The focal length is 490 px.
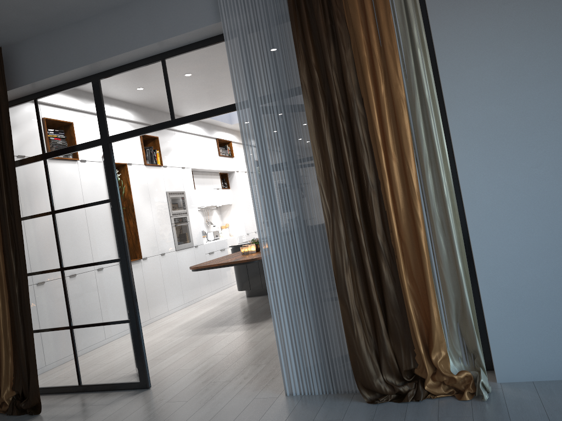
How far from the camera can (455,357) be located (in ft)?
9.84

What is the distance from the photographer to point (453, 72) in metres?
3.03

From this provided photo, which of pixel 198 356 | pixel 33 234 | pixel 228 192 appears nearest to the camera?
pixel 33 234

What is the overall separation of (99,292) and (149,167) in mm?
3864

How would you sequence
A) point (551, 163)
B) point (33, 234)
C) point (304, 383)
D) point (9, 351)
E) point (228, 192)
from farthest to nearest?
point (228, 192), point (33, 234), point (9, 351), point (304, 383), point (551, 163)

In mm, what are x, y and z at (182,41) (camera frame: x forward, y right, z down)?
(3779, -765, -1216)

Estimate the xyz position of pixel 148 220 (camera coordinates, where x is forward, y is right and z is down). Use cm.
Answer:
(753, -205, 35)

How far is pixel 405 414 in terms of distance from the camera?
9.09ft

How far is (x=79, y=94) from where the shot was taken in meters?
4.23

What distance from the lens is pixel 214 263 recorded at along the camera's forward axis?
595cm

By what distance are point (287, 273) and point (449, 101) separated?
1.55 meters

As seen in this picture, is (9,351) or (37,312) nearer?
(9,351)

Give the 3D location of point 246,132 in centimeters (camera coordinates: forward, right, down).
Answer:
(344, -25, -46)

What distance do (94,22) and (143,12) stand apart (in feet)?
1.53

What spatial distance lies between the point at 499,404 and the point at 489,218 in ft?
3.48

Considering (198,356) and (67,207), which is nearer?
(67,207)

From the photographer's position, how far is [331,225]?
122 inches

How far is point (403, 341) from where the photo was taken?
3031 mm

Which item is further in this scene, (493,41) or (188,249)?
(188,249)

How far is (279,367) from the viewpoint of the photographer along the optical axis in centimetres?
403

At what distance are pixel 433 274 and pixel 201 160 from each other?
7060mm

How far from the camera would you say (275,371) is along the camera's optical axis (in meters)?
3.94

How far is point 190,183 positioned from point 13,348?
510 cm
